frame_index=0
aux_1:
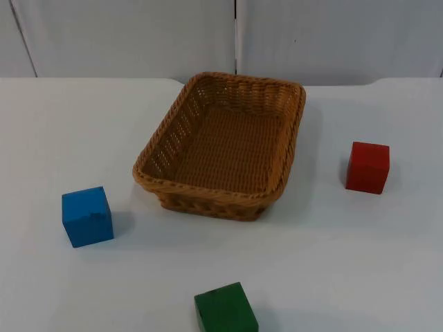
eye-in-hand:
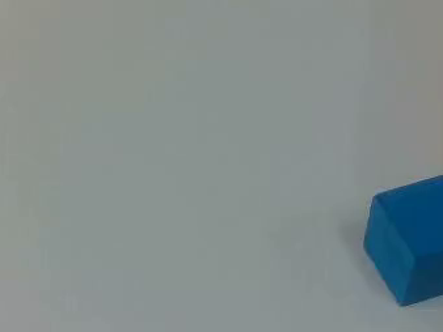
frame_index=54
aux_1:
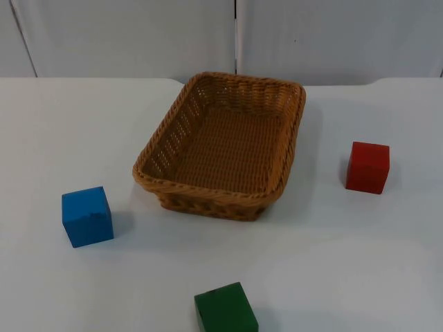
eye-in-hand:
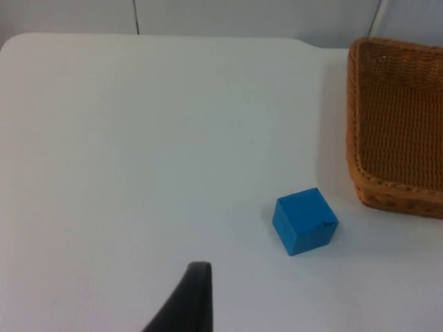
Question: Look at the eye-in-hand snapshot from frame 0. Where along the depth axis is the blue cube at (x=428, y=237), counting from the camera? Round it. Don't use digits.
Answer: Forty-four centimetres.

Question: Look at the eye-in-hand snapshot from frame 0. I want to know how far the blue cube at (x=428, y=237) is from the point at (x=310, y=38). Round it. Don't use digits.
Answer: Twenty-four centimetres.

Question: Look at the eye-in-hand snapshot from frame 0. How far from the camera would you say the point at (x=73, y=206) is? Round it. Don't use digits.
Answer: Fifty-two centimetres.

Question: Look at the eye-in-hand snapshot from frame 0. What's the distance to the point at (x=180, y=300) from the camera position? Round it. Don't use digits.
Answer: Forty-seven centimetres.

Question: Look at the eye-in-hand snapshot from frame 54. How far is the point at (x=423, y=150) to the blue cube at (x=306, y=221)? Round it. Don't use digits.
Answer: Twenty-three centimetres.

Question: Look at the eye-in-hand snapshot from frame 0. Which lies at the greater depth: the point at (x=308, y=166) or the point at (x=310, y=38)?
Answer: The point at (x=310, y=38).

